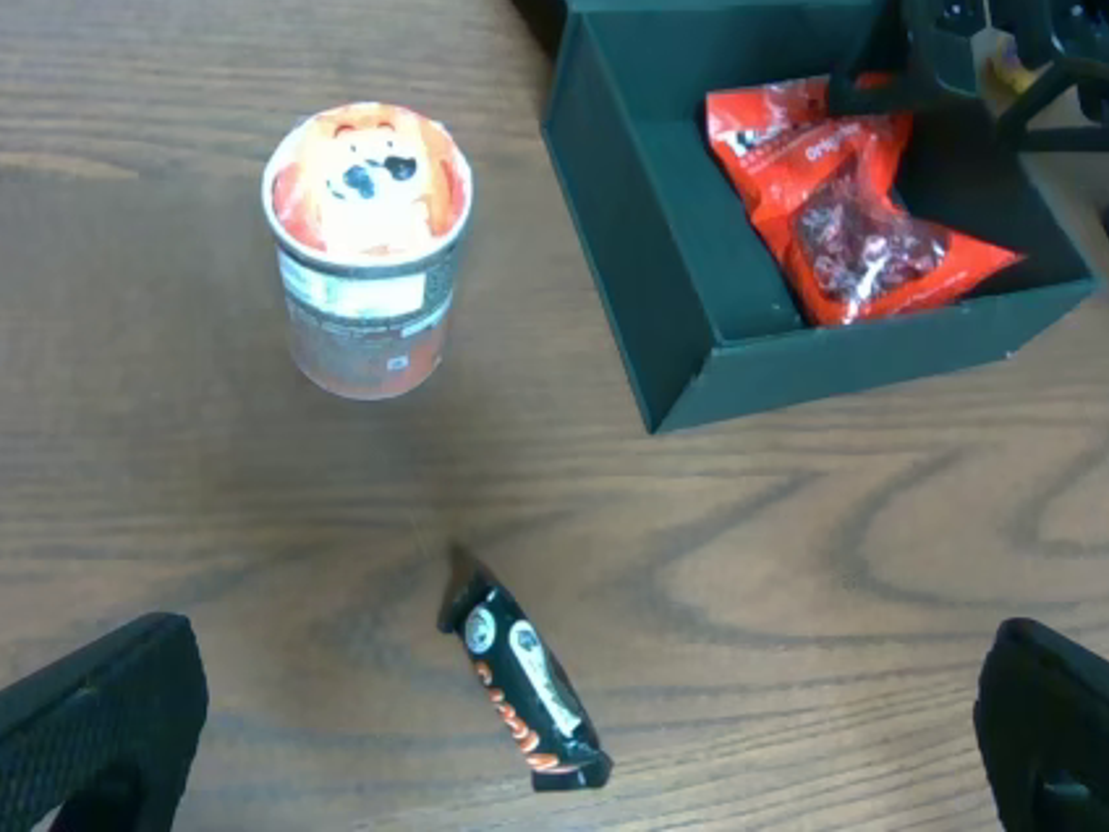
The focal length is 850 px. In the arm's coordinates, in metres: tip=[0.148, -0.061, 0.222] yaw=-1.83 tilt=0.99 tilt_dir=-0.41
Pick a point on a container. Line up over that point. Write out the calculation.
Container: pixel (364, 187)
Spot straight below the gripper: (426, 785)
Error right in the picture ≈ -0.045 m
Error up in the picture ≈ 0.177 m
Picture right, in the arm's axes = (cos(yaw), sin(yaw)) = (cos(-1.83), sin(-1.83)) = (-0.256, -0.967)
Picture up, in the arm's axes = (-sin(yaw), cos(yaw)) = (0.967, -0.256)
Move = error right × picture right + error up × picture up = -0.045 × (-0.256, -0.967) + 0.177 × (0.967, -0.256) = (0.183, -0.002) m
Goal = tip + move = (0.148, -0.061) + (0.183, -0.002) = (0.331, -0.063) m
Length of the move = √(0.183² + (-0.002)²) = 0.183 m
Lined up to begin with (within 0.02 m)? 0.183 ≥ 0.02, so no
